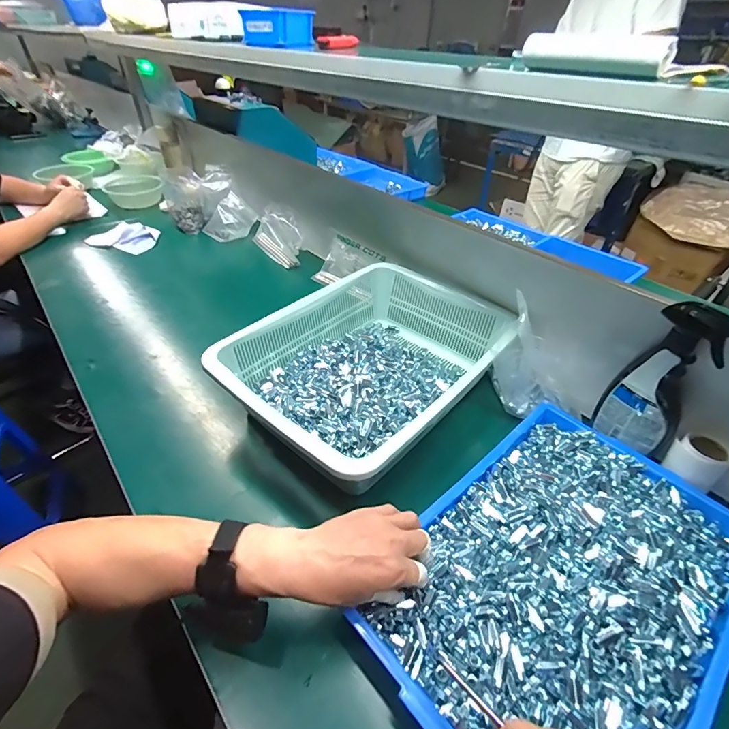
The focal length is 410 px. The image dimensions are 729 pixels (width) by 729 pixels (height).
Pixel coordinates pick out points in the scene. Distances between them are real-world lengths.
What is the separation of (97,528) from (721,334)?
0.676 meters

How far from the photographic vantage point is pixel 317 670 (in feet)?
1.310

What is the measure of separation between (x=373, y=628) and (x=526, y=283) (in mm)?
520

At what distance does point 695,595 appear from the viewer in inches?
16.58

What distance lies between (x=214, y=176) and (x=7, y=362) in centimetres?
81.4

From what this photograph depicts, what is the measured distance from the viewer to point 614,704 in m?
0.359

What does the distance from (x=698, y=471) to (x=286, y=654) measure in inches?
21.29

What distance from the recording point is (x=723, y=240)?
1.895 meters

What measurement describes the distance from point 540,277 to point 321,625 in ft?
1.821

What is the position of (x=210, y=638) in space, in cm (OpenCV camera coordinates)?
(-15.5, 27.6, 40.9)

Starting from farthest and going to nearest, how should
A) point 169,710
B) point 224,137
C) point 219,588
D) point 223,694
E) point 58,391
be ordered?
1. point 58,391
2. point 224,137
3. point 169,710
4. point 223,694
5. point 219,588

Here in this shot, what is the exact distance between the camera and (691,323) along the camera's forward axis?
1.580 feet

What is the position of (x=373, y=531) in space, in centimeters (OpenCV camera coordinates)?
(0.9, 15.9, 38.9)

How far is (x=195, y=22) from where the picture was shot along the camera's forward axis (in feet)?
2.981

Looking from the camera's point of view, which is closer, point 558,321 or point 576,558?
point 576,558

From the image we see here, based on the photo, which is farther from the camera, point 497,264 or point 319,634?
point 497,264

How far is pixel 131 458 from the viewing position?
57.6 cm

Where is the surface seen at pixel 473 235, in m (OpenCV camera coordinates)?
(0.184, -0.219, 0.693)

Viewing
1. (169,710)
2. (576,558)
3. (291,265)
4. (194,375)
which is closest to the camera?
(576,558)

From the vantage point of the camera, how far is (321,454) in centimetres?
47.2

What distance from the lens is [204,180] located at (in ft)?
3.853

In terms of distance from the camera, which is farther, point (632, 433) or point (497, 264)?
point (497, 264)

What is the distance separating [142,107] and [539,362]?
183.6 cm
